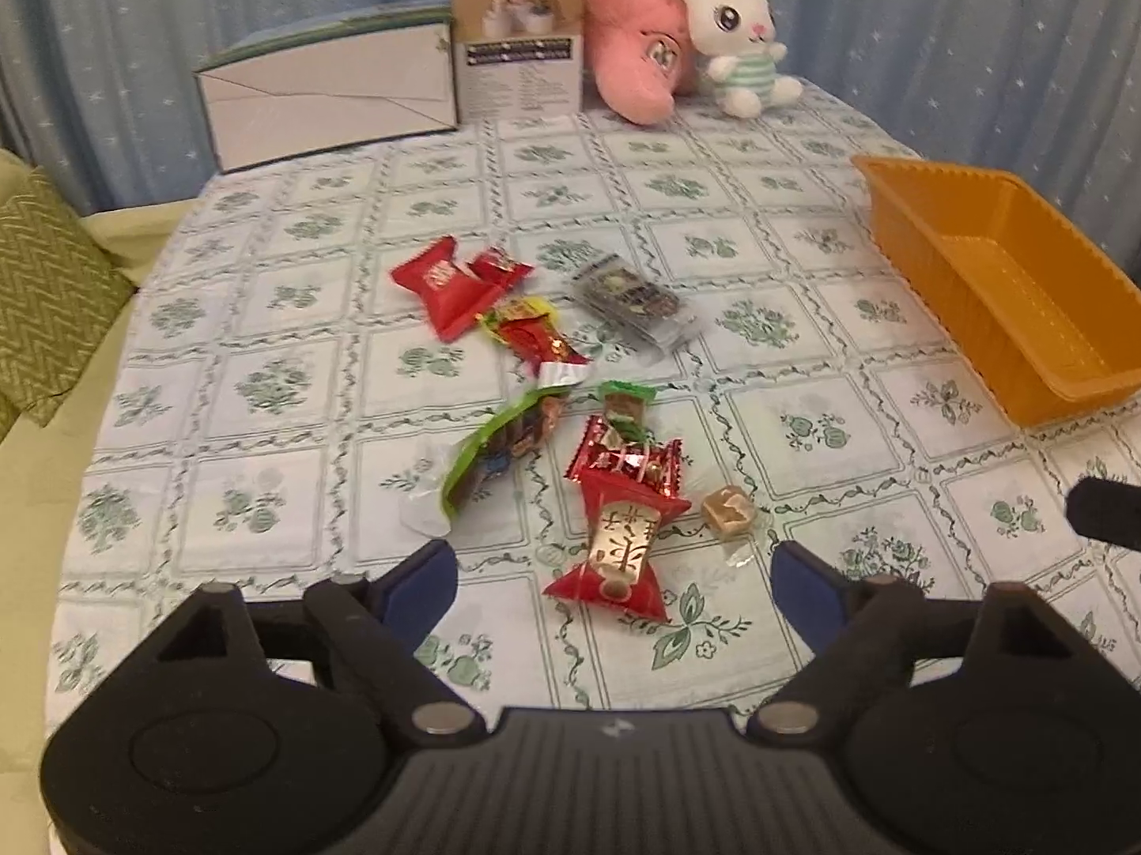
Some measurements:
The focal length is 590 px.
> Does the width of the small tan candy exceed 1 centimeter?
Options: Yes | No
Yes
> Horizontal position check: is the red-and-gold packet at (x=615, y=549) right or left of the white box at (x=325, y=101) in the image?
Options: right | left
right
> Work out the camera-relative left/right, up/down and forward/back move that takes the red-and-gold packet at (x=615, y=549) to the spot where the brown-and-white carton at (x=519, y=34) is.
Options: right by 9.8 centimeters, up by 43.2 centimeters and forward by 27.9 centimeters | left by 9.8 centimeters, up by 43.2 centimeters and forward by 27.9 centimeters | right by 9.8 centimeters, down by 43.2 centimeters and forward by 27.9 centimeters | left by 9.8 centimeters, down by 43.2 centimeters and forward by 27.9 centimeters
left by 9.8 centimeters, up by 43.2 centimeters and forward by 27.9 centimeters
